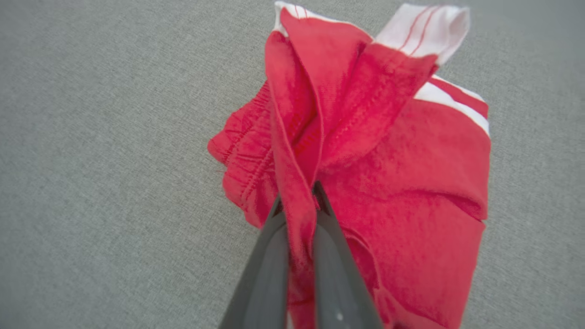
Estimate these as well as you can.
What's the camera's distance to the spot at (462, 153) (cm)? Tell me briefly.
The distance from the camera to the spot at (462, 153) is 12 cm.
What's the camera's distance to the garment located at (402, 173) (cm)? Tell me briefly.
The distance from the camera to the garment located at (402, 173) is 12 cm.
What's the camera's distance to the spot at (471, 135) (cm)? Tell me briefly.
The distance from the camera to the spot at (471, 135) is 13 cm.
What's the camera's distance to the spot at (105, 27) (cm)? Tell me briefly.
The distance from the camera to the spot at (105, 27) is 20 cm.
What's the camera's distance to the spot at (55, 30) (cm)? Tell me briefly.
The distance from the camera to the spot at (55, 30) is 21 cm.
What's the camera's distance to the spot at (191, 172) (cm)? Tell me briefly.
The distance from the camera to the spot at (191, 172) is 16 cm.
